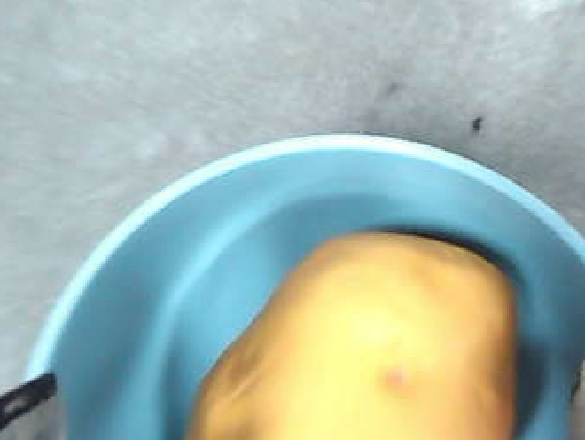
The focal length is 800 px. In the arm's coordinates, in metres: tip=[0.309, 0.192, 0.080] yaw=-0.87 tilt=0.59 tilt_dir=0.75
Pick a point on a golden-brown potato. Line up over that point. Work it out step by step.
Golden-brown potato: pixel (358, 419)
Going straight down, the gripper lands at: (318, 397)
Offset right in the picture ~ 0.007 m
Offset up in the picture ~ -0.004 m
Picture right, in the arm's axes = (cos(yaw), sin(yaw)) = (cos(-0.87), sin(-0.87)) = (0.645, -0.764)
Picture up, in the arm's axes = (-sin(yaw), cos(yaw)) = (0.764, 0.645)
Move = offset right * picture right + offset up * picture up = 0.007 * (0.645, -0.764) + (-0.004) * (0.764, 0.645) = (0.001, -0.008) m
New position = tip + move = (0.309, 0.192) + (0.001, -0.008) = (0.310, 0.184) m
Length of the move = sqrt(0.001**2 + (-0.008)**2) = 0.008 m
Lined up already (within 0.02 m)? 0.008 < 0.02, so yes
